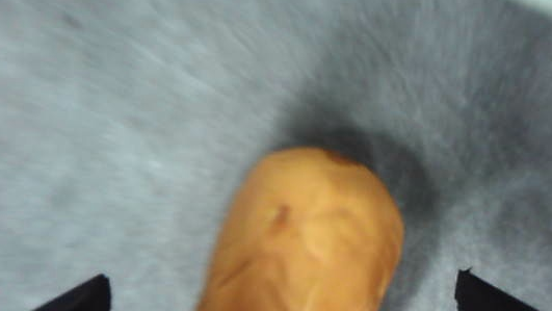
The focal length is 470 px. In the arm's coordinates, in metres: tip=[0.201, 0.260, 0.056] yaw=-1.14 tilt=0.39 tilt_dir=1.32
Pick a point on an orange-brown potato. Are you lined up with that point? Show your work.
Orange-brown potato: at (307, 255)
Going straight down, the gripper lands at: (285, 289)
Error right in the picture ≈ 0.007 m
Error up in the picture ≈ 0.012 m
Picture right, in the arm's axes = (cos(yaw), sin(yaw)) = (cos(-1.14), sin(-1.14)) = (0.418, -0.909)
Picture up, in the arm's axes = (-sin(yaw), cos(yaw)) = (0.909, 0.418)
Move = error right × picture right + error up × picture up = 0.007 × (0.418, -0.909) + 0.012 × (0.909, 0.418) = (0.014, -0.001) m
New position = tip + move = (0.201, 0.260) + (0.014, -0.001) = (0.215, 0.259) m
Length of the move = √(0.014² + (-0.001)²) = 0.014 m
Lined up (within 0.02 m)? 0.014 < 0.02, so yes
